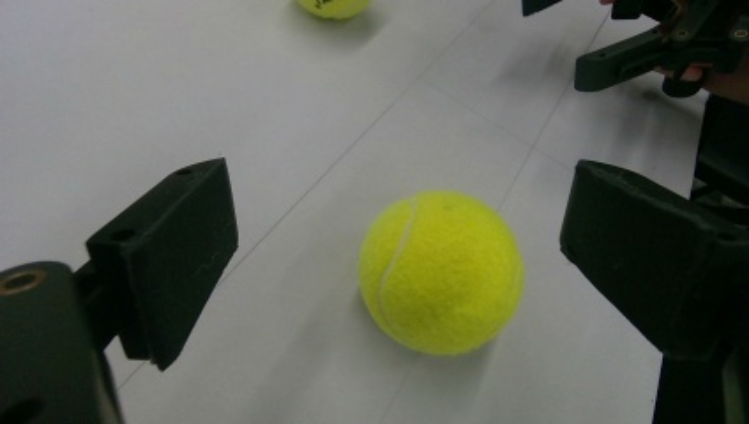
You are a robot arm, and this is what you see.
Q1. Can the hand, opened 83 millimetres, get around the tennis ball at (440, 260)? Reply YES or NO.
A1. YES

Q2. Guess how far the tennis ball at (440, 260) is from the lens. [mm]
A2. 132 millimetres

